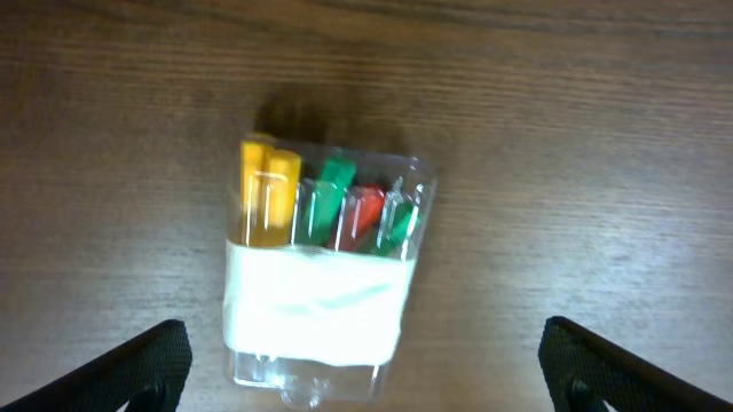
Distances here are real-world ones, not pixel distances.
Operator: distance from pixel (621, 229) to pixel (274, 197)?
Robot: About 14.7 cm.
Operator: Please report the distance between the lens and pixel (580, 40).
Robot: About 13.1 cm.
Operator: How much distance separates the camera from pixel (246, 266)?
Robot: About 13.3 cm.
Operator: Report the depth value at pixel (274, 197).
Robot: About 12.9 cm.
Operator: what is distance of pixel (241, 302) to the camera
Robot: About 13.9 cm.
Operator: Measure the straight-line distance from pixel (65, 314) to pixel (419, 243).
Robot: About 16.7 cm.
